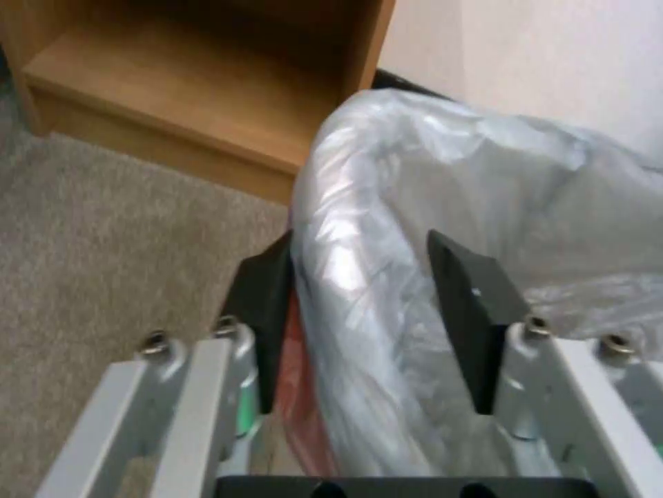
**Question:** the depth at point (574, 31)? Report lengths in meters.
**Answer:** approximately 0.627 meters

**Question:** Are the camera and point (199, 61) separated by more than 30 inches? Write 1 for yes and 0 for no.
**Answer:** 0

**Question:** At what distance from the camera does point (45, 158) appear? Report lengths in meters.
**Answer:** approximately 0.410 meters

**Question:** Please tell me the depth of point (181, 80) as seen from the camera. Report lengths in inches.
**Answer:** approximately 17.7 inches

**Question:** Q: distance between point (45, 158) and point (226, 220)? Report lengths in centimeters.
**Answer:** approximately 22.3 centimeters

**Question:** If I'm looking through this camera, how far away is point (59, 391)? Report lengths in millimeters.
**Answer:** approximately 304 millimeters

